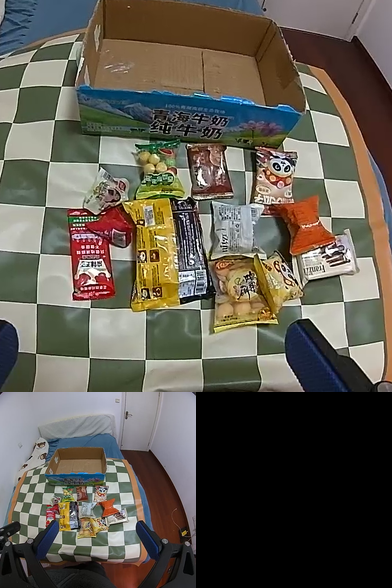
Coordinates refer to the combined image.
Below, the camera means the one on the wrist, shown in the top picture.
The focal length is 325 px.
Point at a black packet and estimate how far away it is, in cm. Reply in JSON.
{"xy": [191, 257], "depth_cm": 42.5}
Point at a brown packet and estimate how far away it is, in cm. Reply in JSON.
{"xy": [210, 172], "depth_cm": 46.2}
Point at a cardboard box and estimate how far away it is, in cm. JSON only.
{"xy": [281, 79], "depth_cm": 45.3}
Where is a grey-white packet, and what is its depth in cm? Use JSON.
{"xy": [234, 227], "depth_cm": 43.5}
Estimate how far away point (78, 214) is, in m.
0.440
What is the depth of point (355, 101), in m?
1.646
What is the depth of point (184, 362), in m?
0.385
